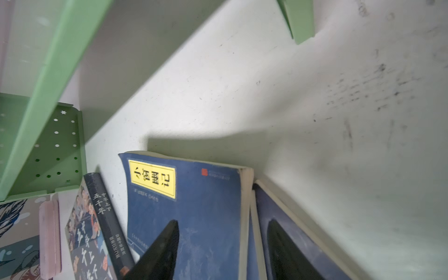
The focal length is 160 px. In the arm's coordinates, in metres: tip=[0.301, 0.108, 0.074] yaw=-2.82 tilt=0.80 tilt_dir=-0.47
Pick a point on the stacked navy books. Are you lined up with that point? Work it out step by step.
Stacked navy books: pixel (194, 206)
Spot straight below the gripper: (244, 211)
Offset right in the picture ≈ -0.054 m
Offset up in the picture ≈ -0.007 m (as if seen from straight overhead; perspective puts the point's pixel above the landing spot)
Picture right, in the arm's axes = (cos(yaw), sin(yaw)) = (cos(-2.82), sin(-2.82)) = (-0.949, -0.316)
Picture up, in the arm's axes = (-sin(yaw), cos(yaw)) = (0.316, -0.949)
Move = offset right × picture right + offset up × picture up = -0.054 × (-0.949, -0.316) + (-0.007) × (0.316, -0.949) = (0.049, 0.024) m
New position = tip + move = (0.301, 0.108) + (0.049, 0.024) = (0.350, 0.132) m
Length of the move = √(0.049² + 0.024²) = 0.055 m
Lined up (within 0.02 m)? 0.055 ≥ 0.02, so no
